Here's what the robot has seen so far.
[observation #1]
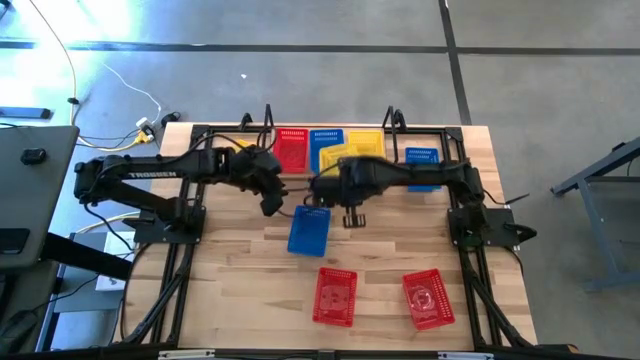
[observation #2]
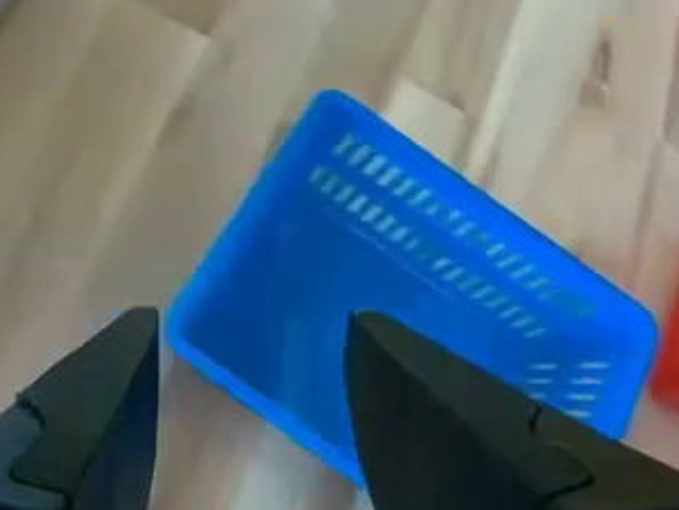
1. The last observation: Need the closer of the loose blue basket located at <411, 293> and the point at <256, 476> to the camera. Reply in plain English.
The point at <256, 476> is nearer the lens.
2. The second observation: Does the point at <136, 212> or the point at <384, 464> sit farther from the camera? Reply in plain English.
The point at <136, 212> sits farther back.
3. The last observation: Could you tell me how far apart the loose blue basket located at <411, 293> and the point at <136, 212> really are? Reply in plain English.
Around 12.3 cm.
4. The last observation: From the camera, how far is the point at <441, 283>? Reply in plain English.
Estimated at 33.6 cm.
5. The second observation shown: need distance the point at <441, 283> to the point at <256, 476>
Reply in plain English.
Close to 11.5 cm.
